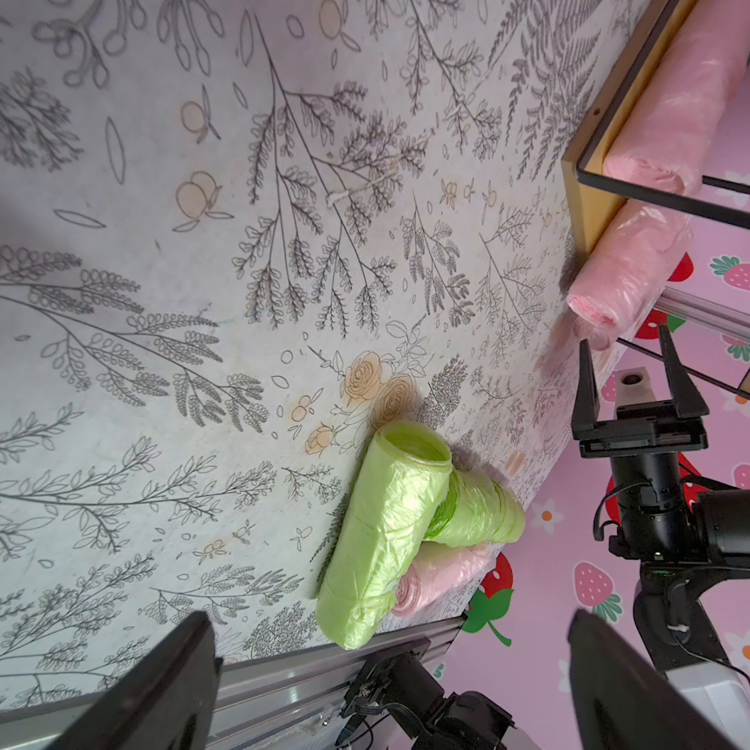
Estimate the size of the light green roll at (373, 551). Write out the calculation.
Actual size ≈ 14.2 cm
Opposite edges: (336, 642), (425, 426)
Size in pixels = √((425 − 336)² + (642 − 426)²) = 234 px
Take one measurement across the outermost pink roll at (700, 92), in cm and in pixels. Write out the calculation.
Actual size ≈ 5.2 cm
Opposite edges: (653, 74), (727, 103)
Size in pixels = √((727 − 653)² + (103 − 74)²) = 79 px
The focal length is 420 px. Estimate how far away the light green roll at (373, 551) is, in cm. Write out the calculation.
Depth = focal length × actual size / size in pixels = 420 × 14.2 / 234 = 25.5 cm
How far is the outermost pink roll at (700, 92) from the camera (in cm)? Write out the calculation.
Depth = focal length × actual size / size in pixels = 420 × 5.2 / 79 = 27.6 cm
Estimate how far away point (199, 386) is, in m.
0.15
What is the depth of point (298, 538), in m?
0.25
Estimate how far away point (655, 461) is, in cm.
35.7
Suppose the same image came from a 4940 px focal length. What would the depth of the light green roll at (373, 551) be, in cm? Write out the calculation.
Depth = focal length × actual size / size in pixels = 4940 × 14.2 / 234 = 299.8 cm
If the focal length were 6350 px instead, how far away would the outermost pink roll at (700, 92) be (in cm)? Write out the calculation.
Depth = focal length × actual size / size in pixels = 6350 × 5.2 / 79 = 418.0 cm
